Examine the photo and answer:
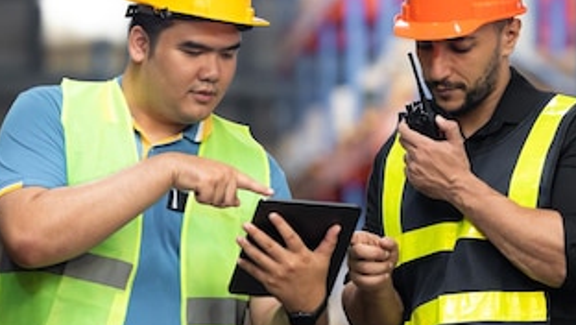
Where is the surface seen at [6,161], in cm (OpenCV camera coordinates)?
(-56, 0, 407)

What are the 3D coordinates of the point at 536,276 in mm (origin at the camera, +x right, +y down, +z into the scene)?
(494, 226, 4026)

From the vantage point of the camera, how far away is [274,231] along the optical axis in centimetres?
409

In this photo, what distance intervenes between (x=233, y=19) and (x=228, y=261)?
1.62 ft

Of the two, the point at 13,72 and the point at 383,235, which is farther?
the point at 13,72

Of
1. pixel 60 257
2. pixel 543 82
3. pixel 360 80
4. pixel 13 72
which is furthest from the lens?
pixel 13 72

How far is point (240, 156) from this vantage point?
14.1 ft

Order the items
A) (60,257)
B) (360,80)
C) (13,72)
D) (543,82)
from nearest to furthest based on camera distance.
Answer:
(60,257) → (543,82) → (360,80) → (13,72)

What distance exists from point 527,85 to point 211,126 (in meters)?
0.68

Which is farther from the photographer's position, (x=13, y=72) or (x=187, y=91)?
(x=13, y=72)

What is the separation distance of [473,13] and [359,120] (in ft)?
44.6

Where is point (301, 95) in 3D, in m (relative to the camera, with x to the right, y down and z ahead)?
(0.17, -0.82, 24.63)

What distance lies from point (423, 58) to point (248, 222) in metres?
0.51

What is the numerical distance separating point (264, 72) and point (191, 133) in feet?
74.4

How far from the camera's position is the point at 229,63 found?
4.19 m

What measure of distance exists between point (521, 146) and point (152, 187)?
79 cm

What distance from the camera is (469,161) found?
4222 millimetres

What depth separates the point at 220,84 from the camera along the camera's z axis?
416 centimetres

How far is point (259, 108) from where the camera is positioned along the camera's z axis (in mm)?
27558

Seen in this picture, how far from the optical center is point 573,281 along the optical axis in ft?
13.3

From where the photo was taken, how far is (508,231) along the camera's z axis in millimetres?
3996

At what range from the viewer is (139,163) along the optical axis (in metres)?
3.95
